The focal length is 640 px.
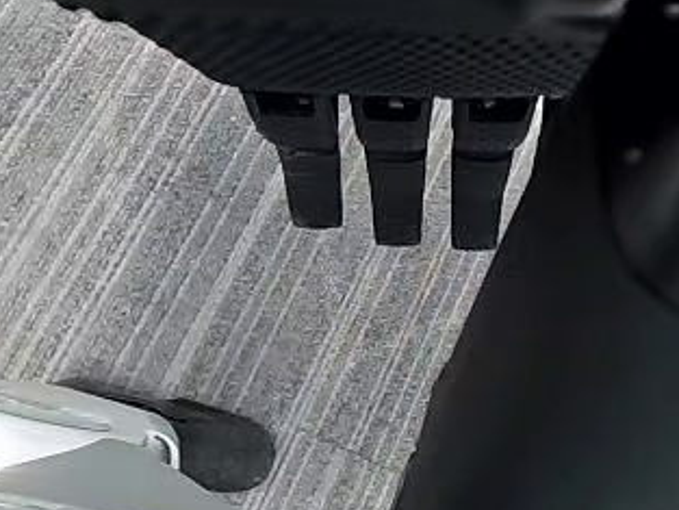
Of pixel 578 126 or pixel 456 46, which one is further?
pixel 456 46

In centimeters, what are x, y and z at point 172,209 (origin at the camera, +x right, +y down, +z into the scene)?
(-14.9, -4.1, 62.4)

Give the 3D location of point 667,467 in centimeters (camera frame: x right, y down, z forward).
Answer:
(2.9, 1.8, 5.2)

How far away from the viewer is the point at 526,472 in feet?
0.190

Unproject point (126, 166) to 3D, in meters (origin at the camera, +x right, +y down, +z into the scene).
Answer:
(-0.187, -0.079, 0.622)

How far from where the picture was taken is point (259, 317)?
0.626 metres

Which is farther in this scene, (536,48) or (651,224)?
(536,48)

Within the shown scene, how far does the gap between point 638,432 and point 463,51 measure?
0.045 m

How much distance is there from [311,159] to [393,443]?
54.6 centimetres

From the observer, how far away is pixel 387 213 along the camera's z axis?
175 millimetres

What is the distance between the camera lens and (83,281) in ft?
1.970

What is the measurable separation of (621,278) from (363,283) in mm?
610

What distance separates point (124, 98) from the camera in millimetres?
631

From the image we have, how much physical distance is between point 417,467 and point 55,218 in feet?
1.928

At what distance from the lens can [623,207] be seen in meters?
0.046

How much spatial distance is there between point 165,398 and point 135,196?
183 mm

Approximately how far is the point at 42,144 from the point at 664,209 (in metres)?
0.636

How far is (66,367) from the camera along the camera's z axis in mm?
582

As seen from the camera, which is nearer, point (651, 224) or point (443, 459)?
point (651, 224)

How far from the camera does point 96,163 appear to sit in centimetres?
61.7

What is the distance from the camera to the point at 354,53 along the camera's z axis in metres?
0.078
